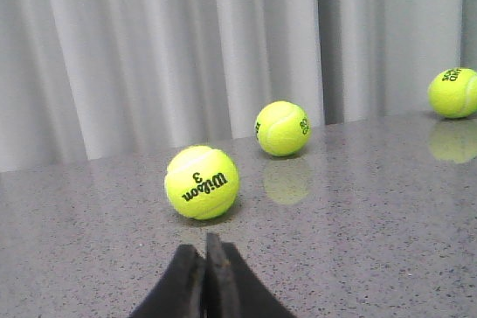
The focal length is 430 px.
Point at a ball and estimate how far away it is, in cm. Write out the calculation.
Pixel: (201, 181)
Endpoints: (164, 183), (238, 183)
Span in pixels = 238 - 164 = 74 px
True span ≈ 6.6 cm
Depth = focal length · true span / span in pixels = 430 · 6.6 / 74 = 38.4 cm
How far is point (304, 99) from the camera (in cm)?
66.3
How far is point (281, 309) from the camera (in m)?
0.083
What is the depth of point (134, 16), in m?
0.621
